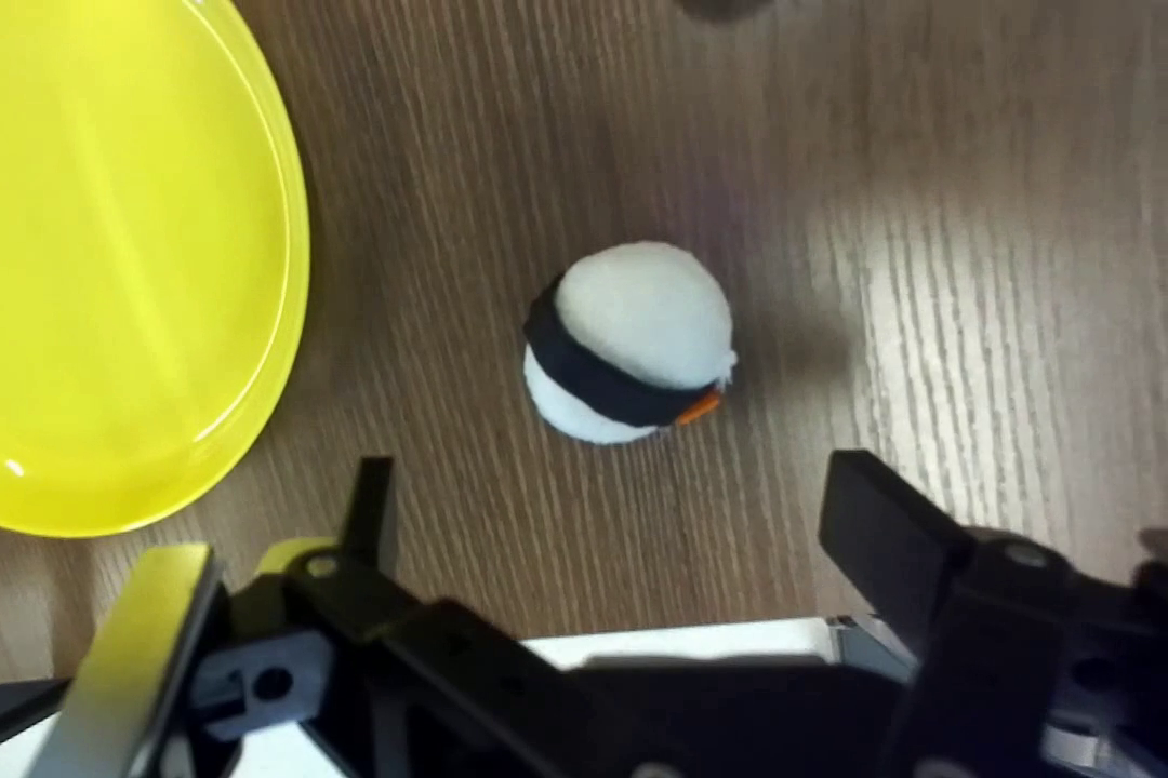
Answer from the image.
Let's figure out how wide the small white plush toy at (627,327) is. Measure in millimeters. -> 49 mm.
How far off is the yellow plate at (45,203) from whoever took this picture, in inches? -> 9.3 in.
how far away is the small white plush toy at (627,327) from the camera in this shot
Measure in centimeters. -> 17.3 cm.
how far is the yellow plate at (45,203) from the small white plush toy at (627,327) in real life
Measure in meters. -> 0.179 m.
